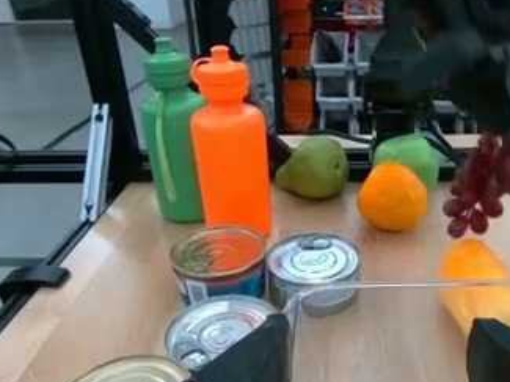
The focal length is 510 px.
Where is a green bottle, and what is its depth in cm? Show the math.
Location: (174, 102)
Endpoints: (171, 220), (174, 47)
Size in pixels = sqrt((174 - 171)^2 + (220 - 47)^2) = 173 px
True size: about 18.3 cm
Depth = focal length * true size / size in pixels = 510 * 18.3 / 173 = 53.9 cm
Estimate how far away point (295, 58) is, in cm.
256.4
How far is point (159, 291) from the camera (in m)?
0.470
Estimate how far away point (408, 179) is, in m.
0.532
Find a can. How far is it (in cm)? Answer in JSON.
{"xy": [129, 381], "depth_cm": 31.8}
